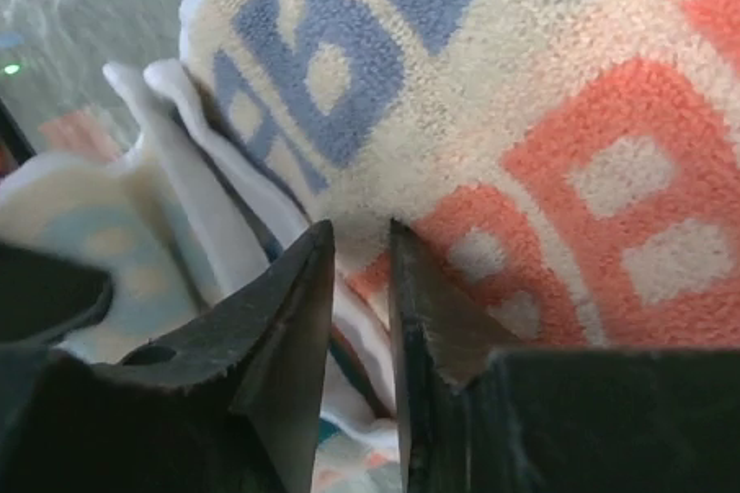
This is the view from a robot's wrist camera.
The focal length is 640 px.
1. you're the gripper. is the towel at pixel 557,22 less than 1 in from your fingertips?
No.
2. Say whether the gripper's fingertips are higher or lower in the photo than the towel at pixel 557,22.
Lower.
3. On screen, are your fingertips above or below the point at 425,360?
Above.
